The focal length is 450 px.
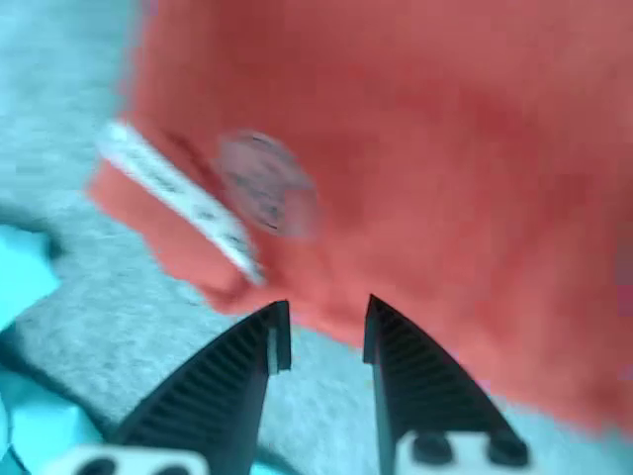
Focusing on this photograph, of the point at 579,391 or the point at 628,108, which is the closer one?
the point at 628,108

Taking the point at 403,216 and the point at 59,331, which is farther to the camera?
the point at 59,331

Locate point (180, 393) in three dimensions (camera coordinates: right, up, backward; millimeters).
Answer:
(-28, -32, -92)

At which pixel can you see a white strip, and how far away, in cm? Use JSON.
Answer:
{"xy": [183, 203], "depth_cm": 17.0}

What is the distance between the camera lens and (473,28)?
0.468 feet

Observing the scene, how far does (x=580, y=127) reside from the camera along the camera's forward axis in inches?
5.84

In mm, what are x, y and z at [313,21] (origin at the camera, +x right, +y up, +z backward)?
(-1, 72, -148)

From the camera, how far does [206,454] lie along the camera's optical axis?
79 mm

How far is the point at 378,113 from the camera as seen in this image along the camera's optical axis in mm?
155

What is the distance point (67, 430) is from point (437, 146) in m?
0.200

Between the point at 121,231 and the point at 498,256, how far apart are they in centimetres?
14.9

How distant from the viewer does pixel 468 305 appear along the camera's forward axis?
0.173 meters

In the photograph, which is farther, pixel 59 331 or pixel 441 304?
pixel 59 331

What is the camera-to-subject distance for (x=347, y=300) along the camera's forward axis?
0.179 m

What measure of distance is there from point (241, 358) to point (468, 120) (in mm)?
109

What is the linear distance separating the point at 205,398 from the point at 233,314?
0.095 metres

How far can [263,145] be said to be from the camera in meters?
0.163

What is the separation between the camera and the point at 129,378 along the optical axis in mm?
206
